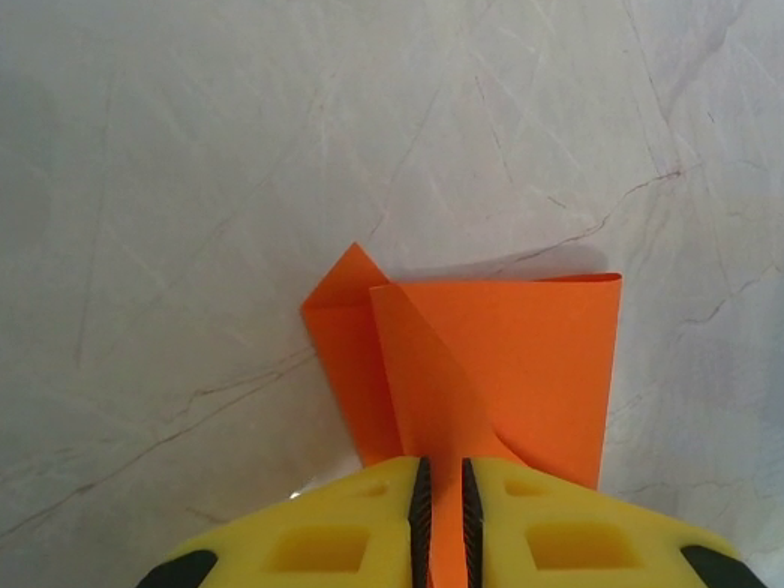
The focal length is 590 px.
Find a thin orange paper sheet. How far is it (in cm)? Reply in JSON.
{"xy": [451, 371], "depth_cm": 10.9}
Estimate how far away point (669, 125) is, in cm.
15.5
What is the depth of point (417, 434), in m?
0.103
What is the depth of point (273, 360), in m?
0.089
